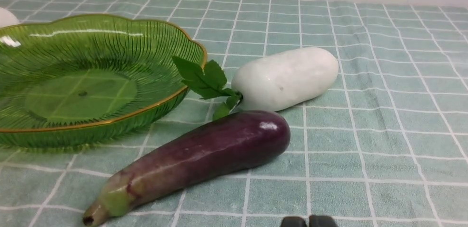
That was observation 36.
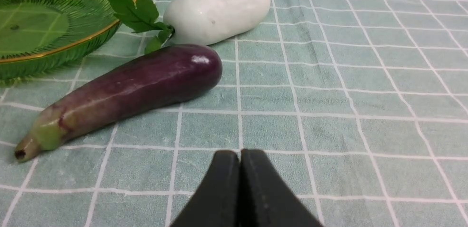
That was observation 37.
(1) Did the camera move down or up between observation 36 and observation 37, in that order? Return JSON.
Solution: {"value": "down"}
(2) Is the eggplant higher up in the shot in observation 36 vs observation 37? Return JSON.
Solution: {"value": "no"}
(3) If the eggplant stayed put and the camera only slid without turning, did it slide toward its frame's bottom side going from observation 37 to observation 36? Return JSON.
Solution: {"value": "no"}
